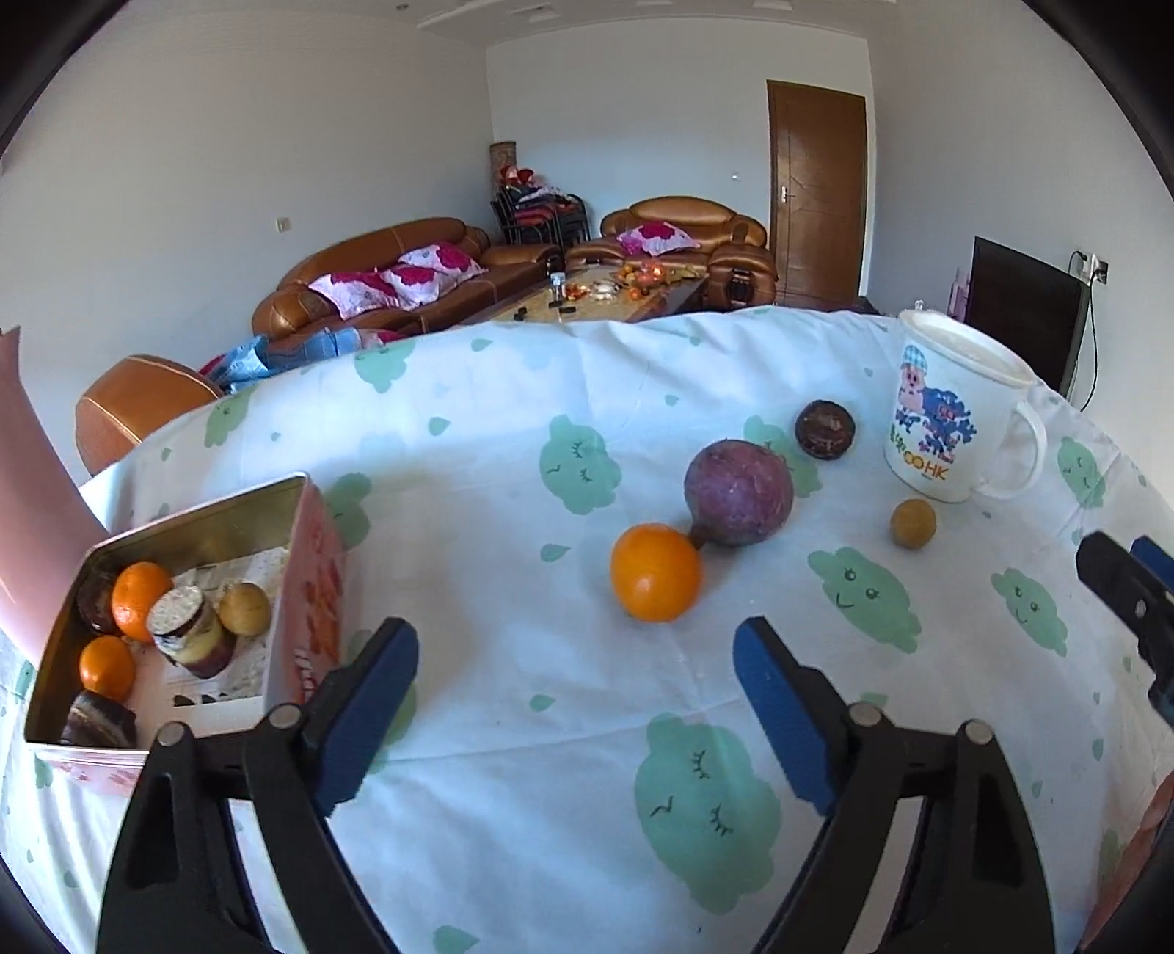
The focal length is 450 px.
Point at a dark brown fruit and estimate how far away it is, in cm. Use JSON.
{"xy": [823, 430], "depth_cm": 24.4}
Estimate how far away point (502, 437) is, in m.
0.266
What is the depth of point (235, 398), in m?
0.261
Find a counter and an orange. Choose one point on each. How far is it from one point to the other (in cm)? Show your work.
Counter: at (513, 734), depth ≈ 14.2 cm
Orange: at (656, 573), depth ≈ 16.0 cm
Difference across the image ≈ 7.5 cm
Depth difference = 16.0 − 14.2 = 1.8 cm
Total distance = √(difference across the image² + depth difference²) = √(7.5² + 1.8²) = 7.7 cm
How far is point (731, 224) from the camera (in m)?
2.934
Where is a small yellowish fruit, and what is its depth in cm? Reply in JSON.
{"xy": [912, 523], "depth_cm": 18.2}
